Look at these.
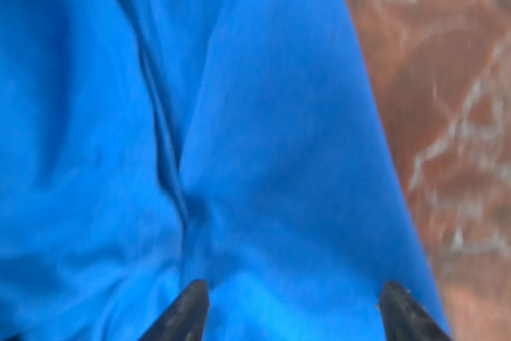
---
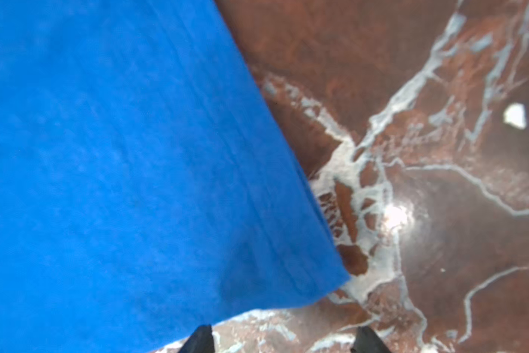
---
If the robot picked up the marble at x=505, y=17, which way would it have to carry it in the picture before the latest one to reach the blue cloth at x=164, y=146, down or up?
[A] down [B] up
[A]

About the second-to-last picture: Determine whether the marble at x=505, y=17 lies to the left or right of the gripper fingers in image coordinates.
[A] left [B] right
[B]

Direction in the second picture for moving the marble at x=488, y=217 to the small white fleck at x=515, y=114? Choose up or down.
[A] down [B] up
[B]

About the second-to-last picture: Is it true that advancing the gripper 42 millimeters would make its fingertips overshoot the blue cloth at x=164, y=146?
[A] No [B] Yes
[B]

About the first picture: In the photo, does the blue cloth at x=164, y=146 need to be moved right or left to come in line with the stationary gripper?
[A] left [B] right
[B]

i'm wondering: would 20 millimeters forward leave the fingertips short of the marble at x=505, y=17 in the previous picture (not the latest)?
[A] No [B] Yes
[B]

